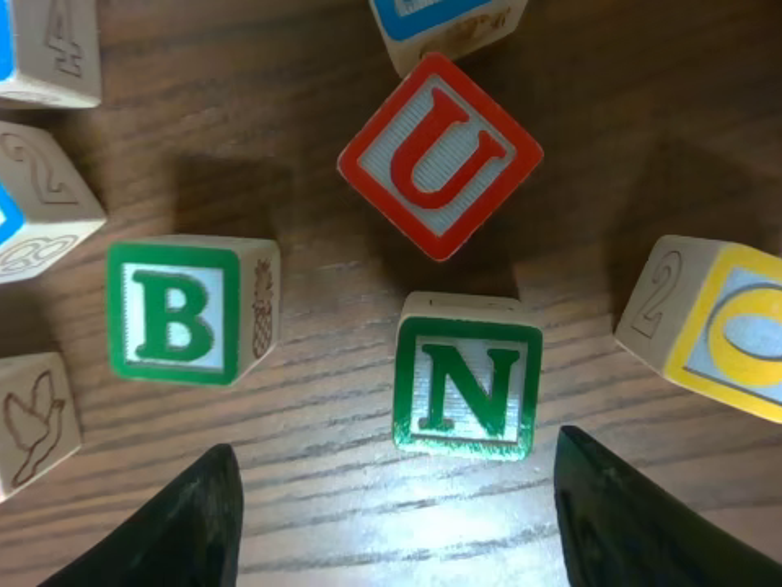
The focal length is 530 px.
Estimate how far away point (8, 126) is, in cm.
12.4
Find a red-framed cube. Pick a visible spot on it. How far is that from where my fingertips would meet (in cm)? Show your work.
Where the fingertips would meet: at (381, 485), depth ~ 9.5 cm
Red-framed cube: at (440, 155), depth ~ 10.4 cm
Ahead = object depth - fingertip depth = 10.4 - 9.5 = 0.9 cm
Right of the fingertips ~ 1.2 cm
Down from the fingertips ~ -6.1 cm
Distance = sqrt(ahead**2 + right**2 + down**2) = sqrt(0.9**2 + 1.2**2 + (-6.1)**2) = 6.3 cm
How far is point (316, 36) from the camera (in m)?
0.131
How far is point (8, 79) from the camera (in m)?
0.109
